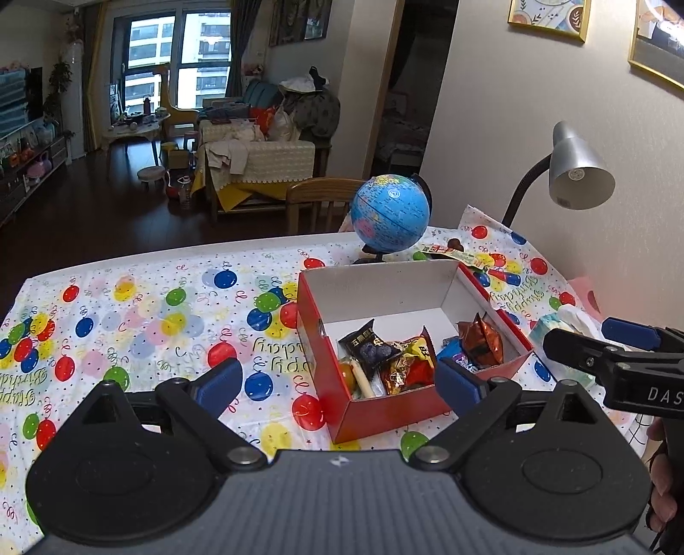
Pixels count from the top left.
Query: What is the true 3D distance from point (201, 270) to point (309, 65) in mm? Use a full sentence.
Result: The distance of point (201, 270) from point (309, 65) is about 2445 millimeters.
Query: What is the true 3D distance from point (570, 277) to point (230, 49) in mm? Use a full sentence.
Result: The distance of point (570, 277) from point (230, 49) is about 4855 millimeters.
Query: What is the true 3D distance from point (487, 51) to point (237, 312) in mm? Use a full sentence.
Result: The distance of point (487, 51) from point (237, 312) is about 1143 millimeters.
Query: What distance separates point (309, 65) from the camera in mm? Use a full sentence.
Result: The distance between the lens and point (309, 65) is 2224 millimeters.
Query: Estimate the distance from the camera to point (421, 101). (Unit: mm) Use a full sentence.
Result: In this image, the depth of point (421, 101) is roughly 4129 millimeters.
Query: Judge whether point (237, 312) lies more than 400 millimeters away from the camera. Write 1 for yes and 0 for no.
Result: 1
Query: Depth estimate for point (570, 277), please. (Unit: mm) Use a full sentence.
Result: The range from the camera to point (570, 277) is 733 millimeters.
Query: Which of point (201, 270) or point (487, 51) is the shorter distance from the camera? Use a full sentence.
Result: Of point (201, 270) and point (487, 51), the camera is closer to point (201, 270).
